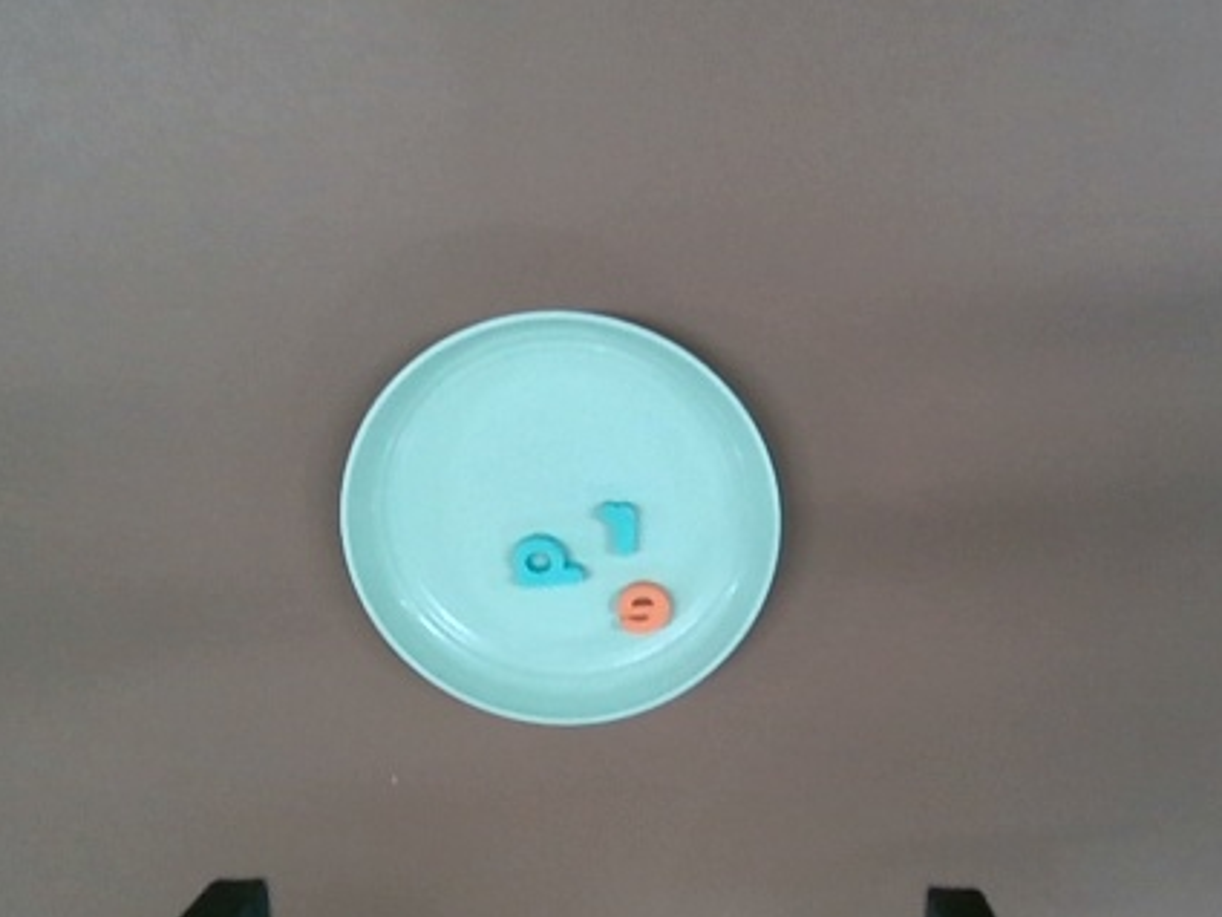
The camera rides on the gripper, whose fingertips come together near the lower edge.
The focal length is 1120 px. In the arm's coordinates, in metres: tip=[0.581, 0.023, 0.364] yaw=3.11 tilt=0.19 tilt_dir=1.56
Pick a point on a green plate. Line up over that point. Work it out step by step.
Green plate: pixel (445, 431)
Spot straight below the gripper: (644, 401)
Error right in the image ≈ -0.091 m
Error up in the image ≈ -0.011 m
Image right, in the arm's axes = (cos(yaw), sin(yaw)) = (cos(3.11), sin(3.11)) = (-1.000, 0.032)
Image up, in the arm's axes = (-sin(yaw), cos(yaw)) = (-0.032, -1.000)
Move = error right · image right + error up · image up = -0.091 · (-1.000, 0.032) + (-0.011) · (-0.032, -1.000) = (0.091, 0.008) m
Goal = tip + move = (0.581, 0.023) + (0.091, 0.008) = (0.672, 0.031) m
Length of the move = √(0.091² + 0.008²) = 0.091 m
Lined up to begin with (within 0.02 m)? 0.091 ≥ 0.02, so no
